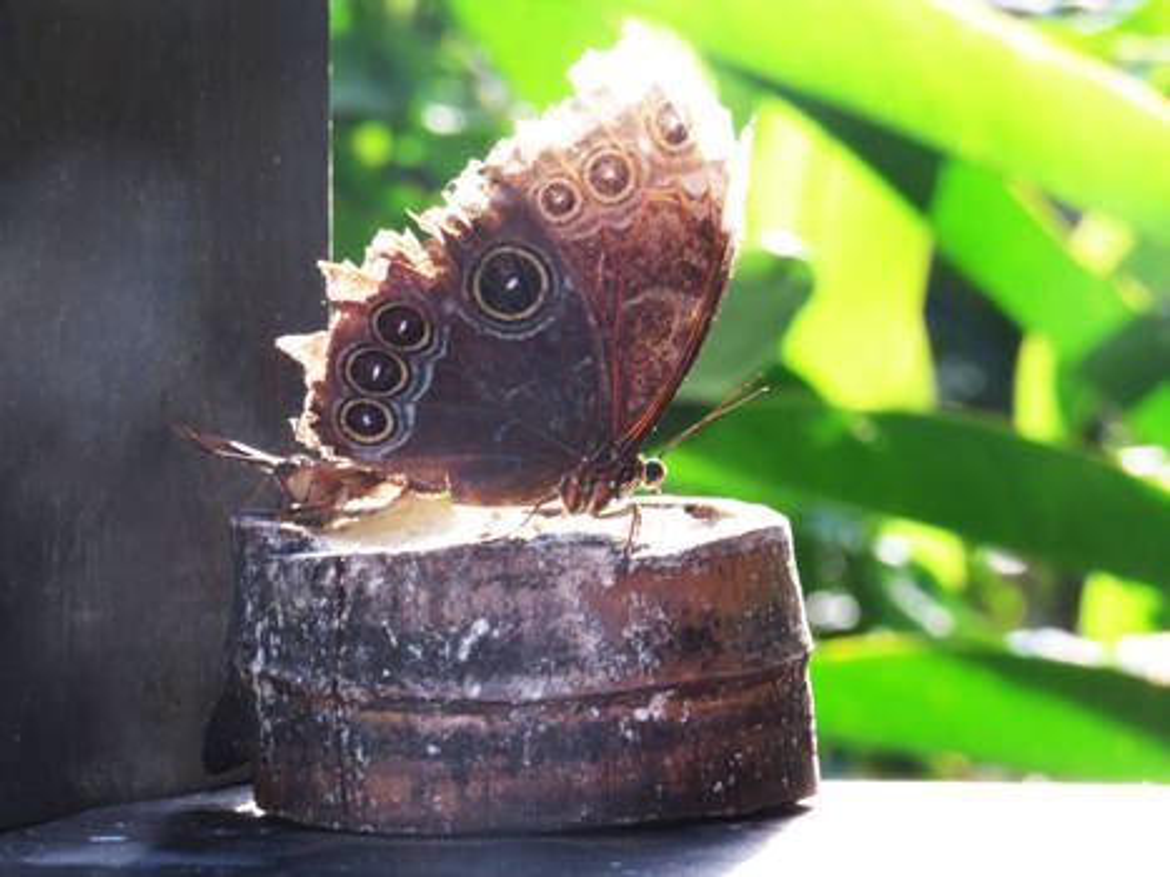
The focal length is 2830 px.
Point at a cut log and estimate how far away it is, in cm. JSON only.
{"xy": [527, 670], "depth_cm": 47.2}
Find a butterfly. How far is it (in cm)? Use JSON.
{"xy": [539, 301], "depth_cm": 51.6}
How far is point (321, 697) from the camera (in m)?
0.481
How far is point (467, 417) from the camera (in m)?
0.522
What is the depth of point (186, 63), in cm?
52.4
